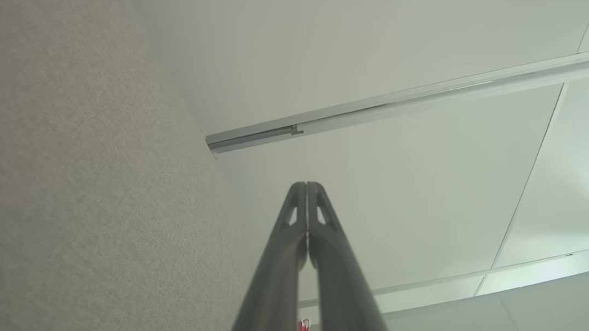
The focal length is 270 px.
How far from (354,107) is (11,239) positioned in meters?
0.689

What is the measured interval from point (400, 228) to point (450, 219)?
0.195 metres

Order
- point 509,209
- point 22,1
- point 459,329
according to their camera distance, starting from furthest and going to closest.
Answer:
1. point 459,329
2. point 509,209
3. point 22,1

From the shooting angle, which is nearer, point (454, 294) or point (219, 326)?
point (219, 326)

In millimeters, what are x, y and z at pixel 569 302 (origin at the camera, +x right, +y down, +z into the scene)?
(1262, 634, 1096)

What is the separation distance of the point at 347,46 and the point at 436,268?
1.084 metres

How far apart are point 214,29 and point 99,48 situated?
1.301 feet

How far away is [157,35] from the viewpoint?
583 mm

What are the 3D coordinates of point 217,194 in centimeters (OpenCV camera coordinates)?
(-11.9, 4.4, 41.5)

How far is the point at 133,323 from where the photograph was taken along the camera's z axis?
202 millimetres

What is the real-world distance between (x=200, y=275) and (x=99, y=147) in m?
0.173

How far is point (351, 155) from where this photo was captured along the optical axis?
0.819 metres

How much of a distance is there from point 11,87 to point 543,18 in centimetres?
91.2

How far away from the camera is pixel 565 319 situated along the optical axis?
1.048m

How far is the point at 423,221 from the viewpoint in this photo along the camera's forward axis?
1.003m

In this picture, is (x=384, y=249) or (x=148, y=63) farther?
(x=384, y=249)

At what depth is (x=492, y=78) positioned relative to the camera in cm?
66.7

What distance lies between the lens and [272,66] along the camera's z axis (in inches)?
25.27

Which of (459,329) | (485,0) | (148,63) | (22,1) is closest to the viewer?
(22,1)

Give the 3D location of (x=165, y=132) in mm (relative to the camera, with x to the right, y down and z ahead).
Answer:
(-146, -38, 311)

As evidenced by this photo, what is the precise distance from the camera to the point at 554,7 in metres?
0.564

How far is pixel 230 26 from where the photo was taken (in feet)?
1.912
